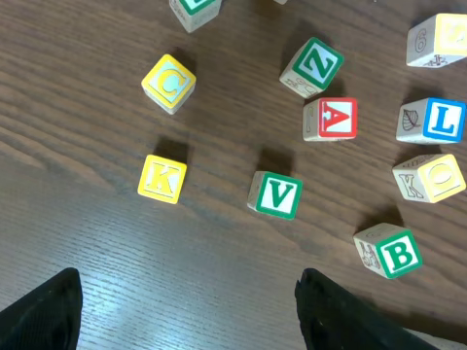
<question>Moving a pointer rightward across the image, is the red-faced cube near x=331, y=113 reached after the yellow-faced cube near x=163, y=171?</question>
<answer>yes</answer>
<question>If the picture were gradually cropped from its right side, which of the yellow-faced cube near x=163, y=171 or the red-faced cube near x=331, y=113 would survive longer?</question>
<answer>the yellow-faced cube</answer>
